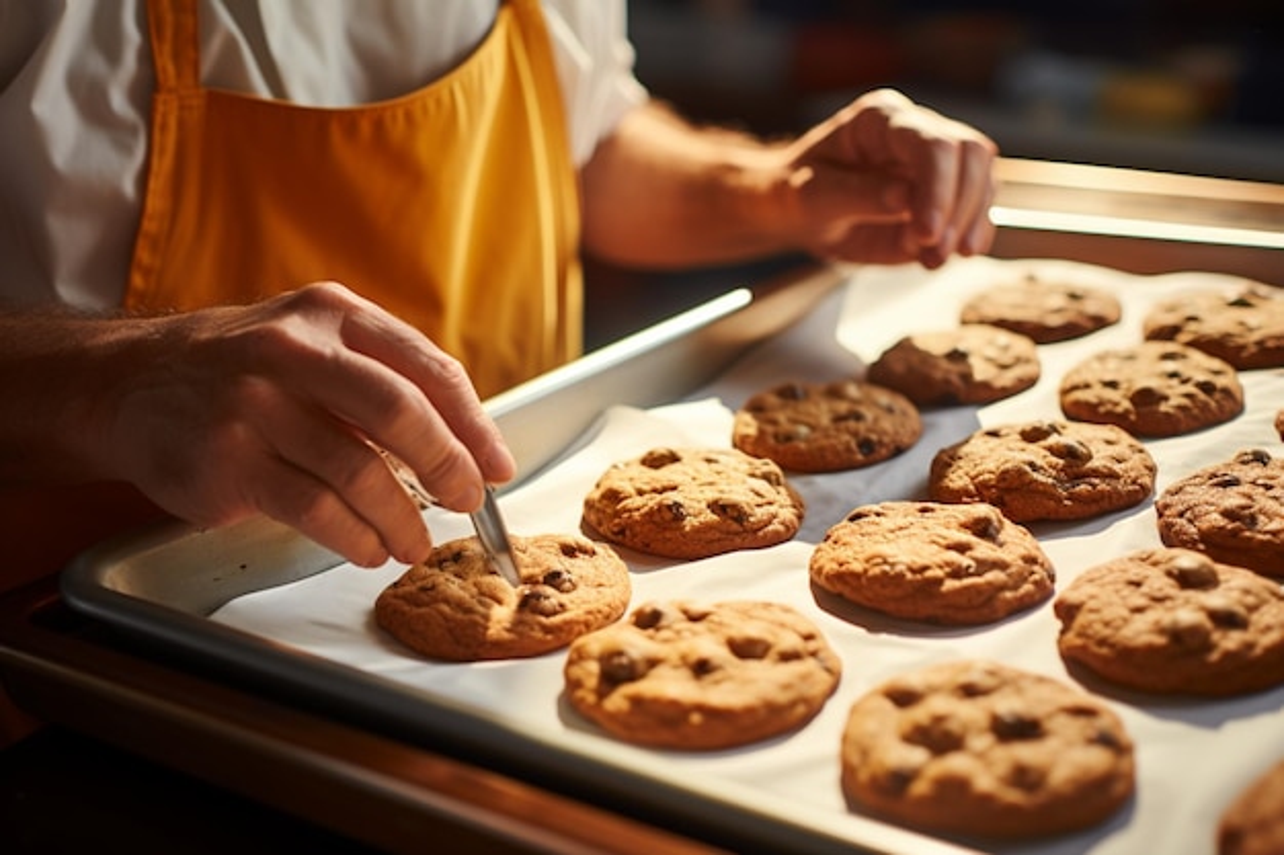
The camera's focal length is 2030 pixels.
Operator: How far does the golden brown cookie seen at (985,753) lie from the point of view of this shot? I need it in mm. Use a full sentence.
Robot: In camera coordinates, the golden brown cookie seen at (985,753) has a depth of 589 millimeters.
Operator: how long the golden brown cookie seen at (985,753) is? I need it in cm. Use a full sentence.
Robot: At its longest, the golden brown cookie seen at (985,753) measures roughly 8.5 centimeters.
